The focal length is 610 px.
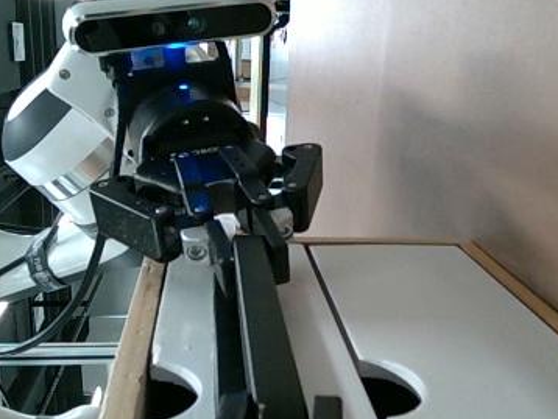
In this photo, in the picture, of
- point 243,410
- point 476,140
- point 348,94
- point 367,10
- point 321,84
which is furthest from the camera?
point 321,84

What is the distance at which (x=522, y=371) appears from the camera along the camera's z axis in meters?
0.215

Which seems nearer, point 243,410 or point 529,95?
point 243,410

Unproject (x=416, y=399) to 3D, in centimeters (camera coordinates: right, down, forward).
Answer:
(5.0, 6.9, 21.6)

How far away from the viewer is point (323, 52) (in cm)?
89.0

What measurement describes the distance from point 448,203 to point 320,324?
7.41 inches

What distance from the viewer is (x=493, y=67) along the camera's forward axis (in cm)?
34.2

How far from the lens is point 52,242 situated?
1.611 feet

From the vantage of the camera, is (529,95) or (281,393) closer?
(281,393)

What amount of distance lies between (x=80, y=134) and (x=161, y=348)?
20.6 cm

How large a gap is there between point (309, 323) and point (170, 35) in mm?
160

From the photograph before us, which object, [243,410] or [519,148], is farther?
[519,148]

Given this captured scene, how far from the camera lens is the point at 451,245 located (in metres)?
0.346

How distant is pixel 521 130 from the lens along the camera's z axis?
306mm

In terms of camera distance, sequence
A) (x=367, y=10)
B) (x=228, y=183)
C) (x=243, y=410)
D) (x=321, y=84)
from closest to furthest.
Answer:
1. (x=243, y=410)
2. (x=228, y=183)
3. (x=367, y=10)
4. (x=321, y=84)

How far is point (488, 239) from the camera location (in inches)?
13.39

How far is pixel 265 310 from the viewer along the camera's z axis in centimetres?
19.7

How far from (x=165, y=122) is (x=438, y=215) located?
0.207 m

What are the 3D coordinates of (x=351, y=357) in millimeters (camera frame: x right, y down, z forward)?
(28, 57, 231)

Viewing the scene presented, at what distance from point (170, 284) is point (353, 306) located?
8.5 cm

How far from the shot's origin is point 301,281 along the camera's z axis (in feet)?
0.963

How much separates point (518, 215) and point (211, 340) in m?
0.173

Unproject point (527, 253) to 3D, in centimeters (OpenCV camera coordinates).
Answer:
(12.6, 2.2, 29.7)
